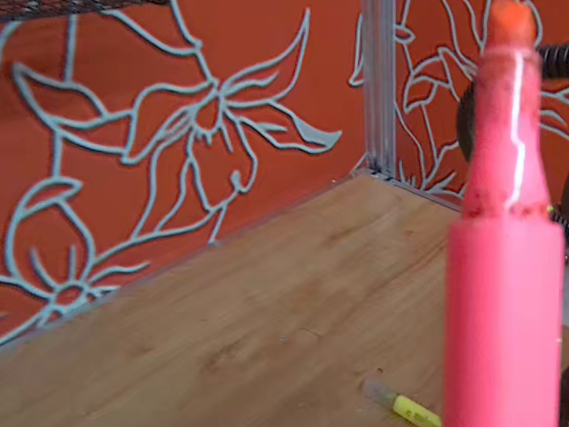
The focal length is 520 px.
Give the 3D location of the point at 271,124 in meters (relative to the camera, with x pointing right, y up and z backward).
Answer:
(-0.006, 0.104, -0.740)

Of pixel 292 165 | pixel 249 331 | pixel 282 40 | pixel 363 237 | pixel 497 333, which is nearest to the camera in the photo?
pixel 497 333

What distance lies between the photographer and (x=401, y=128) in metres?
0.841

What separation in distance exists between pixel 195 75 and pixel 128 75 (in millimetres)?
71

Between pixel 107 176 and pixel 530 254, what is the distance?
607 millimetres

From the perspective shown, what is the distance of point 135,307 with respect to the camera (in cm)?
60.5

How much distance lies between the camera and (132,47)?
2.007ft

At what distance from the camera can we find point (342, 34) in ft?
2.542

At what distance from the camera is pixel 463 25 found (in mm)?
693

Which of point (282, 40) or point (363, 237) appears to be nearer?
point (363, 237)

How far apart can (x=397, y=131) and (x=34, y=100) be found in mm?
470

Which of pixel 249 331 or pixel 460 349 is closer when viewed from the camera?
pixel 460 349

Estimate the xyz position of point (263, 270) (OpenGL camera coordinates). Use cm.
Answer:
(-1.8, -6.1, -63.6)

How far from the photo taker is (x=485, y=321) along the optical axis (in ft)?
0.187

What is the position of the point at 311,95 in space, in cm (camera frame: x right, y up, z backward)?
(4.6, 14.9, -76.8)

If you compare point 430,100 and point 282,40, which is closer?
point 282,40

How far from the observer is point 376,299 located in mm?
566

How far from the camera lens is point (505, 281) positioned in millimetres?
56

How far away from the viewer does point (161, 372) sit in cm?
52.1

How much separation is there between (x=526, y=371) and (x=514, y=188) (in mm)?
21

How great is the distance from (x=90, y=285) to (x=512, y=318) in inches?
24.95

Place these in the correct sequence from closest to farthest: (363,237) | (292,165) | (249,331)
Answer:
(249,331), (363,237), (292,165)

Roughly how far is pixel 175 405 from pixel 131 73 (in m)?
0.309
